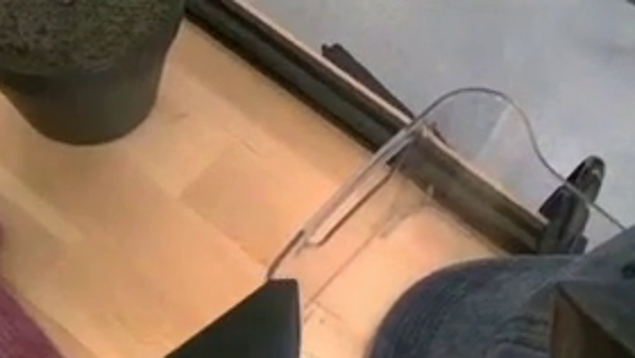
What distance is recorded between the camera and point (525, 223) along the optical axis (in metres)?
0.431

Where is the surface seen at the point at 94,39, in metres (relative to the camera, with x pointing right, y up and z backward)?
(-0.107, 0.067, -0.367)

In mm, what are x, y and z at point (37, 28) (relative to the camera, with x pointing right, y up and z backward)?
(-134, 72, -367)

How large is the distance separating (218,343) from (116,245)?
33.8 centimetres

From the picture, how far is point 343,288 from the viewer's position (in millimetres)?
411

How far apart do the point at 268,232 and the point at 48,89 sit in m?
0.138

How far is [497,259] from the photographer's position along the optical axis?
400 millimetres

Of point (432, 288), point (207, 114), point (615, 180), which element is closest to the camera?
point (432, 288)

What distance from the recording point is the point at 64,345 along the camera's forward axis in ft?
1.244

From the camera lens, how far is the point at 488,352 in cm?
29.4

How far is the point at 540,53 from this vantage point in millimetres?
1579

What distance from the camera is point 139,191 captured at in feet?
1.392

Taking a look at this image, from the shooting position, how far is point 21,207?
41.0cm

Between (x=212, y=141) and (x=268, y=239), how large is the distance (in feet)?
0.230

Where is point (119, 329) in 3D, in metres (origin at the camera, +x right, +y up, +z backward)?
(-0.102, -0.079, -0.387)

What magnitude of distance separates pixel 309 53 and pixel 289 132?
0.172 ft

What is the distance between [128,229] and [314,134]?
124 mm

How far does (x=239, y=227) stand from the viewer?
42.2 cm

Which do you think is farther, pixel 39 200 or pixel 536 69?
pixel 536 69

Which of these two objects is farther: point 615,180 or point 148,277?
point 615,180

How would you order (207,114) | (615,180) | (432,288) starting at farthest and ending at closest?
(615,180) → (207,114) → (432,288)

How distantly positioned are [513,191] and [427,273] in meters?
0.072

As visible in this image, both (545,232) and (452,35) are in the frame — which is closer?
(545,232)
